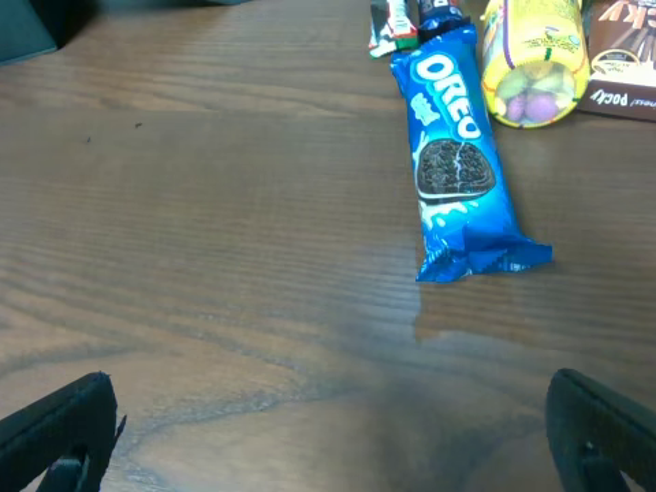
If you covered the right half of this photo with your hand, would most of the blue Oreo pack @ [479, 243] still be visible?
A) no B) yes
A
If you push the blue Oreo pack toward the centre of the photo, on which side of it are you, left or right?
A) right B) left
A
